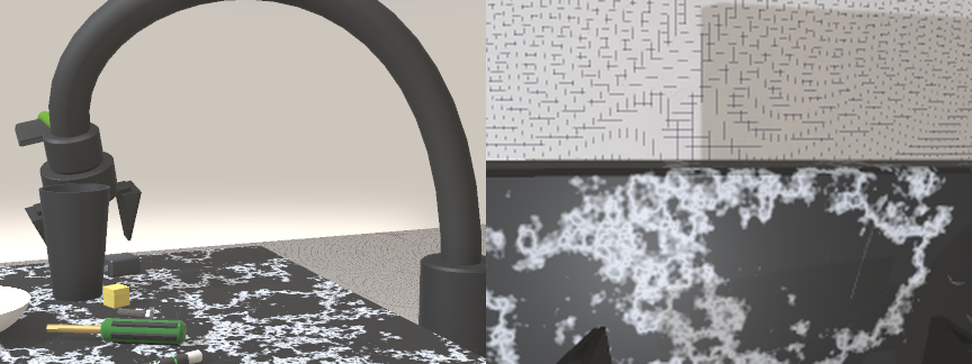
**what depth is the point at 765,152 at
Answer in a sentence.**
The distance from the camera to the point at 765,152 is 1130 mm.

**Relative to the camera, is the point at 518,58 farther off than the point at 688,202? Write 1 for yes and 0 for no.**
1

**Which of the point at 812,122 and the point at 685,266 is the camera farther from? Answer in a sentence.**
Between the point at 685,266 and the point at 812,122, the one that lies farther from the camera is the point at 812,122.

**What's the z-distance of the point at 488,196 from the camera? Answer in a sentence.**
The point at 488,196 has a depth from the camera of 138 mm.

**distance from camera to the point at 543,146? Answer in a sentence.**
The range from the camera to the point at 543,146 is 1033 mm.

